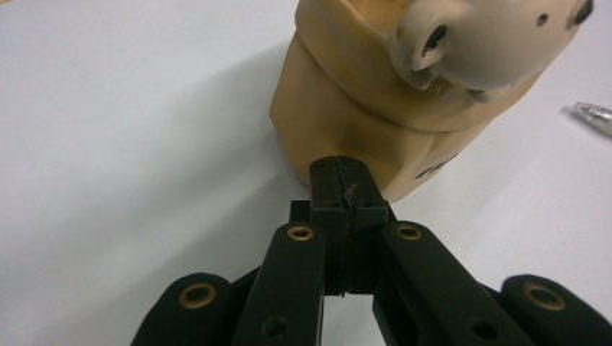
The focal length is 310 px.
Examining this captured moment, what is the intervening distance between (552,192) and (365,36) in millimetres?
131

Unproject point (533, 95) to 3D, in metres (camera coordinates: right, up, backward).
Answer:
(0.125, 0.043, -0.171)

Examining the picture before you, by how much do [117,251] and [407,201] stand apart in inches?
4.60

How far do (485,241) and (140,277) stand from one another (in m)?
0.138

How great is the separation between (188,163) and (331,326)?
86 millimetres

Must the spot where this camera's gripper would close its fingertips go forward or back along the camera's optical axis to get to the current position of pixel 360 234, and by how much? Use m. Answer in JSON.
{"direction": "back", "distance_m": 0.037}

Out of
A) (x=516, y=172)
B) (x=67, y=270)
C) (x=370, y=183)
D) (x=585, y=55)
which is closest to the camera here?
(x=370, y=183)

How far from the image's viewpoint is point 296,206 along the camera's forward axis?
9.0 cm

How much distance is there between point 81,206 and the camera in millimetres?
120

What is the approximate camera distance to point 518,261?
13.0 centimetres

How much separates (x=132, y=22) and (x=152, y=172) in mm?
89

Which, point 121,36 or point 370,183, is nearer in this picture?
point 370,183

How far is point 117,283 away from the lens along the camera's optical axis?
11.1 centimetres

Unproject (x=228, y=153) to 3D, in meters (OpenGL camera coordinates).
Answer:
(-0.034, 0.009, -0.136)

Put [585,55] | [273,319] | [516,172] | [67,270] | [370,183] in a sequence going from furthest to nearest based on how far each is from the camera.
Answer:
[585,55], [516,172], [67,270], [370,183], [273,319]

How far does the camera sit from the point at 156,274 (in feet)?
0.371

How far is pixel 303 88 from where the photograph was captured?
9.8 cm

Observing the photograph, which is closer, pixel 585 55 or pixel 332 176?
pixel 332 176

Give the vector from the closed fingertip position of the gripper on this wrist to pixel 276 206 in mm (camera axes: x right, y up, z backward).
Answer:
(-22, -6, -15)

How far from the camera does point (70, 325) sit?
0.340ft

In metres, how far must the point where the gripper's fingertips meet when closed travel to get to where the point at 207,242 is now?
0.052

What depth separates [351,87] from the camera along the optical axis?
3.26 inches

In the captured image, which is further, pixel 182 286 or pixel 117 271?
pixel 117 271

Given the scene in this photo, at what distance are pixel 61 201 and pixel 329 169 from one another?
0.347 ft

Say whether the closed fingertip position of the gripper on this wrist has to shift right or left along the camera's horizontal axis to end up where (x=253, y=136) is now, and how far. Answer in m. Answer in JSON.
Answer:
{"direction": "left", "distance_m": 0.033}

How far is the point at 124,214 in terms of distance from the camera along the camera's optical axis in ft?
0.396

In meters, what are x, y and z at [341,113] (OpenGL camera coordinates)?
(0.010, 0.017, -0.091)
